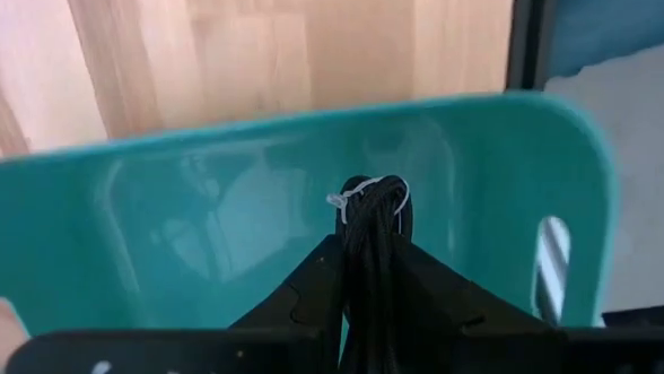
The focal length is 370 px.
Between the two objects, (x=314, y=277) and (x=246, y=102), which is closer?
(x=314, y=277)

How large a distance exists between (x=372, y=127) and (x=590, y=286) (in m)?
0.109

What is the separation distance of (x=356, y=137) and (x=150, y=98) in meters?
0.101

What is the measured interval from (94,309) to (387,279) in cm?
15.8

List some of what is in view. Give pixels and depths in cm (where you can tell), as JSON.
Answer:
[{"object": "teal bin", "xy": [495, 176], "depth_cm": 16.6}, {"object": "black cable", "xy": [373, 227]}]

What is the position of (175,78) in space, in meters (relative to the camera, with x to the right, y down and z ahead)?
(-0.075, -0.052, 0.173)

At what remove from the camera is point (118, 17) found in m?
0.161

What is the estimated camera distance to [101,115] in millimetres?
174

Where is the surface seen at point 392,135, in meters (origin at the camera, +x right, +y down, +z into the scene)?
(0.030, -0.026, 0.181)

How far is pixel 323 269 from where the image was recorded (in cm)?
7.9

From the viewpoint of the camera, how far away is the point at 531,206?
5.92 inches

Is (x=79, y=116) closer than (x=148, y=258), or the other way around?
(x=79, y=116)

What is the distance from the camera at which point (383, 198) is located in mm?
103

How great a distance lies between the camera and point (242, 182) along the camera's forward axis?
0.612 feet

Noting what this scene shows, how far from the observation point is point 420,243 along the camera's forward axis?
0.632ft

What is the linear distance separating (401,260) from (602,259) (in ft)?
0.284

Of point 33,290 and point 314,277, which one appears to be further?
point 33,290

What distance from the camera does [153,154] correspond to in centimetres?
17.9
